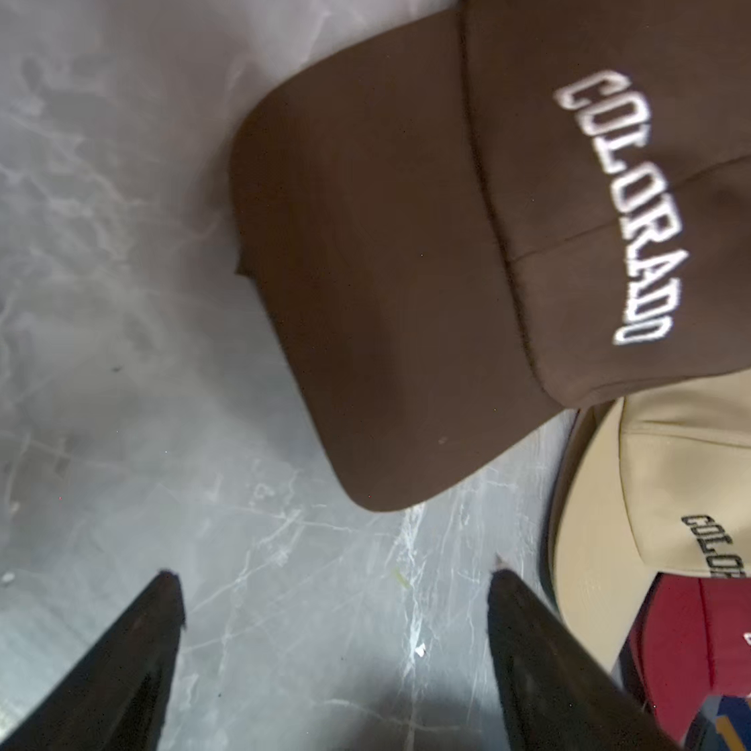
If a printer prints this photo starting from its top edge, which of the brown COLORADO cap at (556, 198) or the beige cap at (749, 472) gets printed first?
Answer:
the brown COLORADO cap
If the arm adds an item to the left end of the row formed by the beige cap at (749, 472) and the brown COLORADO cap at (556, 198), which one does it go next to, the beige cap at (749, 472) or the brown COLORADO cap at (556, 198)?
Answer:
the brown COLORADO cap
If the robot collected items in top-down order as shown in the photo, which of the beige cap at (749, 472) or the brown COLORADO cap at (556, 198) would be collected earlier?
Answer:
the brown COLORADO cap
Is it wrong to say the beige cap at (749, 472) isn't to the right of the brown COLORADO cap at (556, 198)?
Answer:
yes
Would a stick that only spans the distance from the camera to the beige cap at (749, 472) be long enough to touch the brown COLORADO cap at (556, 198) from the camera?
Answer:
yes
